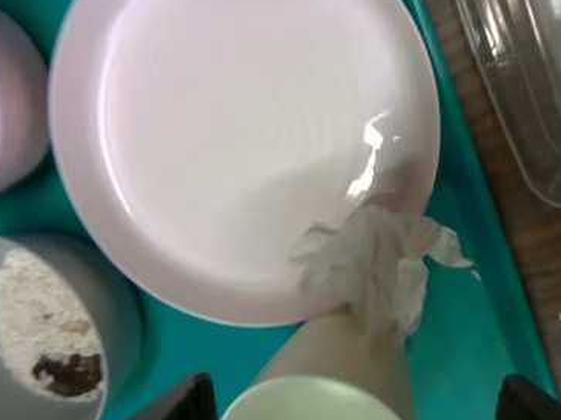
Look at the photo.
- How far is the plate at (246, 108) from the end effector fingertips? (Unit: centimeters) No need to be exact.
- About 18 centimeters.
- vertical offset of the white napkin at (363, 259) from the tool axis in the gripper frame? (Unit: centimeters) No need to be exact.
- 4 centimeters down.
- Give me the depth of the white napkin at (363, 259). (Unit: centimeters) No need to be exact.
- About 22 centimeters.
